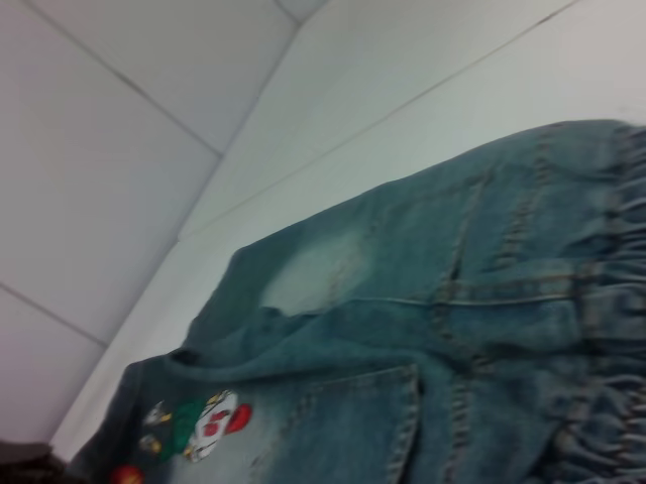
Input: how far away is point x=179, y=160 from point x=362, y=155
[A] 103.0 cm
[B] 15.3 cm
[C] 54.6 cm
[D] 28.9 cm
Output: C
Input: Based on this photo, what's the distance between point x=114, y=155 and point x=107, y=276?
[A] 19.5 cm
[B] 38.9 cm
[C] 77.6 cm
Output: A
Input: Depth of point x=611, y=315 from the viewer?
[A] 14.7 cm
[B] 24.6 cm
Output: B
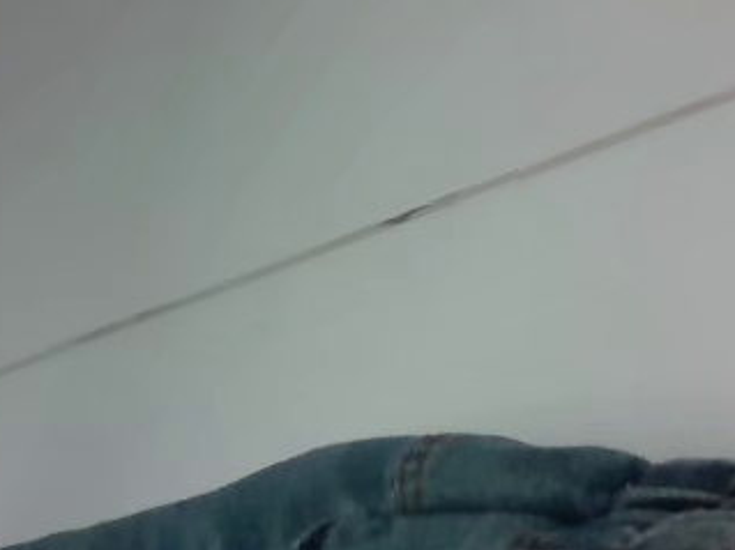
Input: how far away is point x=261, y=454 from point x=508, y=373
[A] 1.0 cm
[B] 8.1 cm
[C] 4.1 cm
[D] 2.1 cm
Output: B
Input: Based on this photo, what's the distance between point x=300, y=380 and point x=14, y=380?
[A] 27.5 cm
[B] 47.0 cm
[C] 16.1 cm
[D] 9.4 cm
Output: C
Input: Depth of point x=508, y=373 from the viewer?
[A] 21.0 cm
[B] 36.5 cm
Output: B
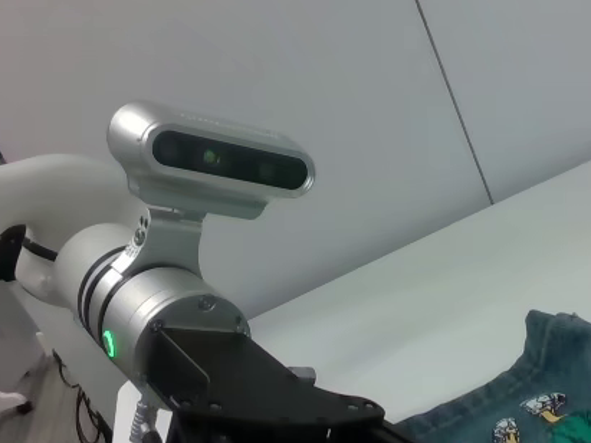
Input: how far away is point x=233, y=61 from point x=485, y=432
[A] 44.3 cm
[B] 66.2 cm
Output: A
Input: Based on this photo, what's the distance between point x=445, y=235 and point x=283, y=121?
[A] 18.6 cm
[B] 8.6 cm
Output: A
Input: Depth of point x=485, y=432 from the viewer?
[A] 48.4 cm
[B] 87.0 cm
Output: A
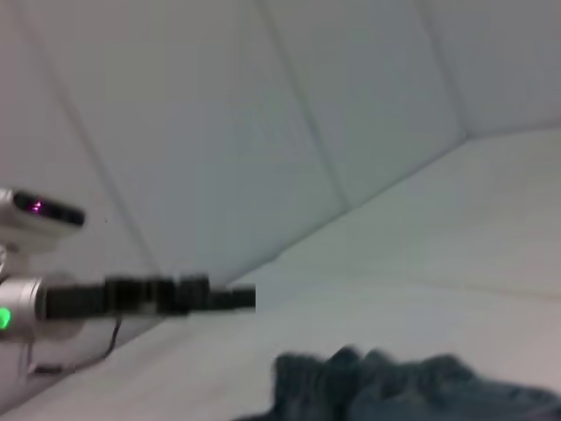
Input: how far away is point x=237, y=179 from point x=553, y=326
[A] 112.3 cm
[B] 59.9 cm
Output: B
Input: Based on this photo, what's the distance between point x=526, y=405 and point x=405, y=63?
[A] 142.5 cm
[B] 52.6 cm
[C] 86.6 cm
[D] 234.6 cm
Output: C
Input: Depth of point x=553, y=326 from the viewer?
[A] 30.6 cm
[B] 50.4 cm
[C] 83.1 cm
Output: B
